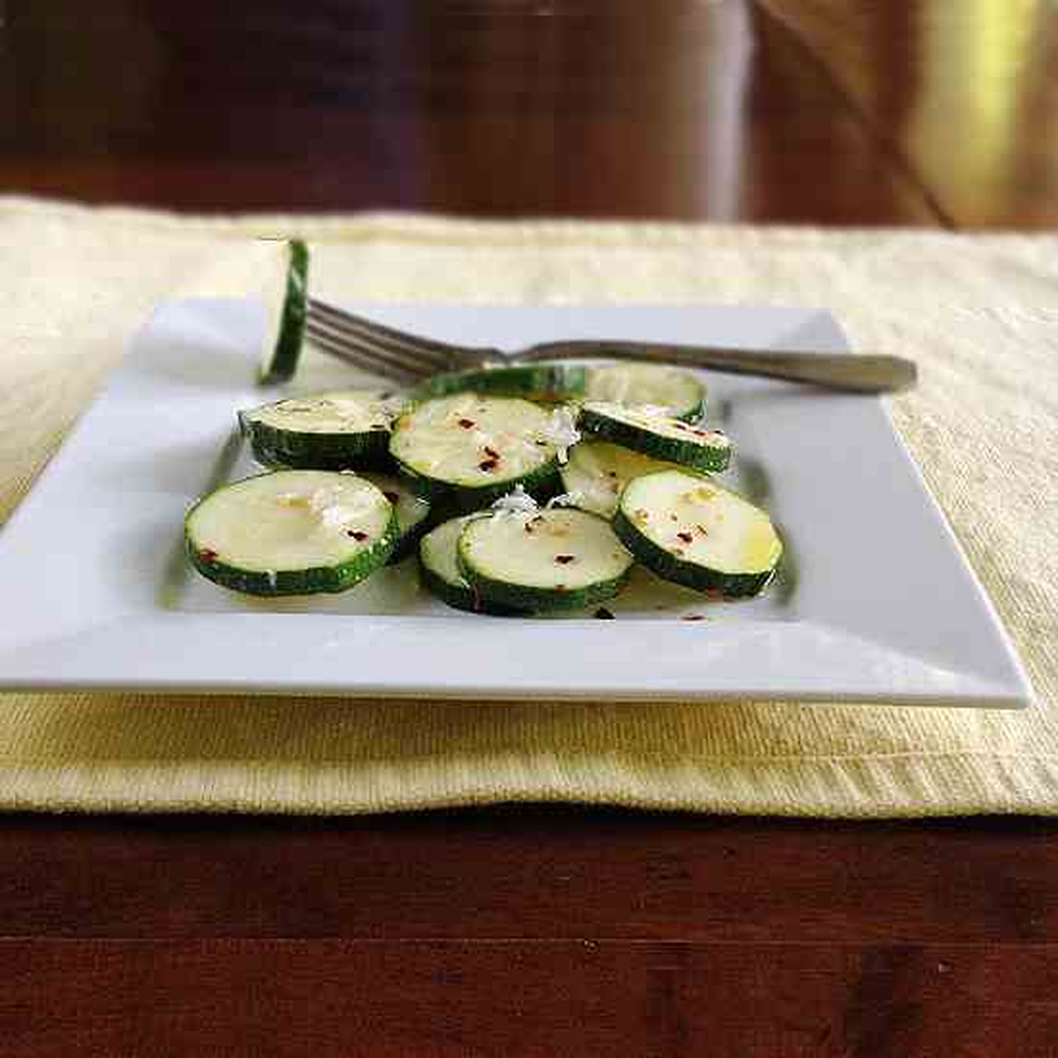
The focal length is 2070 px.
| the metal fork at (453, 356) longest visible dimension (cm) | 17.5 |
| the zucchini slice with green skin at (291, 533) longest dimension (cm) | 4.9 |
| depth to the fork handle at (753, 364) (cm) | 57.9 |
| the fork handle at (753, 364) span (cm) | 11.0 |
